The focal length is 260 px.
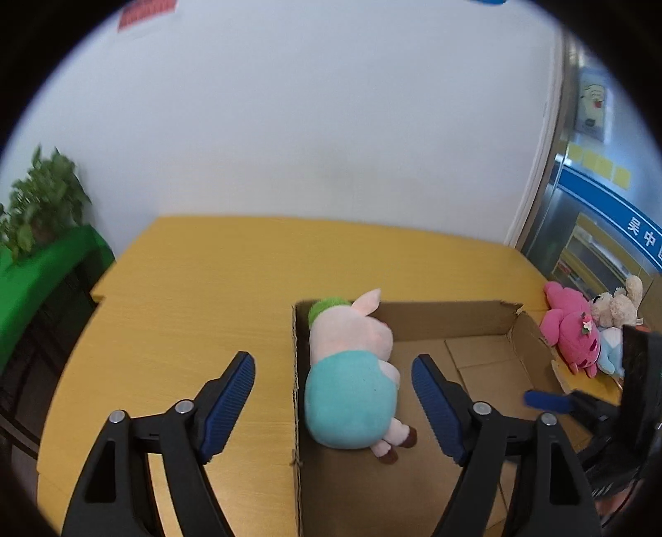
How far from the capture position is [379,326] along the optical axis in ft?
0.952

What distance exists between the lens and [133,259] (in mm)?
474

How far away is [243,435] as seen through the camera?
250mm

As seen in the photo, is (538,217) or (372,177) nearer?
(372,177)

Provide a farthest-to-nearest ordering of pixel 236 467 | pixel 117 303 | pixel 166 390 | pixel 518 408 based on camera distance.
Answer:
pixel 117 303
pixel 518 408
pixel 166 390
pixel 236 467

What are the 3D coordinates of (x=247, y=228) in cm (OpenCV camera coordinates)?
(-22.9, -15.7, 64.9)

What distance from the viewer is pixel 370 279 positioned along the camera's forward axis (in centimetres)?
53.7

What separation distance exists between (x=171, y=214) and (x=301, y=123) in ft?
1.618

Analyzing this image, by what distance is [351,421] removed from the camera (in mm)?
207

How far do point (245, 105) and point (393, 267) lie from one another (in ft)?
1.890

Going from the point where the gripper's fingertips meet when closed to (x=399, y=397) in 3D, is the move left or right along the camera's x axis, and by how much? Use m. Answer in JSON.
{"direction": "right", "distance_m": 0.093}

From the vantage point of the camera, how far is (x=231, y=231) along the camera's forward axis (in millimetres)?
623

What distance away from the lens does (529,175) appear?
0.695 m

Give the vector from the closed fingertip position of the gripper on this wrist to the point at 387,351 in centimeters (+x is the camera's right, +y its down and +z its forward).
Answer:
(6.3, 4.0, 15.0)

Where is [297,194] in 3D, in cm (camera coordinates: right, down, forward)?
(-10.2, -26.7, 70.3)

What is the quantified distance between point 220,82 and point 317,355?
0.700 meters

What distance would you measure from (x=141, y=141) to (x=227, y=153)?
0.300 metres

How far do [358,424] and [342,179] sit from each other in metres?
0.649

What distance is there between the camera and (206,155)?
1.923ft

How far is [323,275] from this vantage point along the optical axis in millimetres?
524

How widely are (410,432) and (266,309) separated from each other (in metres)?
0.301

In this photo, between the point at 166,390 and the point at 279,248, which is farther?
the point at 279,248

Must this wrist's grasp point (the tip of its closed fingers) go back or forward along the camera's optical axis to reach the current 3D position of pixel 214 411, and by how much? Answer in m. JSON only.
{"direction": "back", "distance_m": 0.061}

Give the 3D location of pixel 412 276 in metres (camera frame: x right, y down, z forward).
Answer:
(0.186, -0.021, 0.573)

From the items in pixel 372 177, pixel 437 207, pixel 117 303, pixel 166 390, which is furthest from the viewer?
pixel 437 207

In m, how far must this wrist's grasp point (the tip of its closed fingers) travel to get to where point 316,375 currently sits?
0.126

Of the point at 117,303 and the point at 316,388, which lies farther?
the point at 117,303
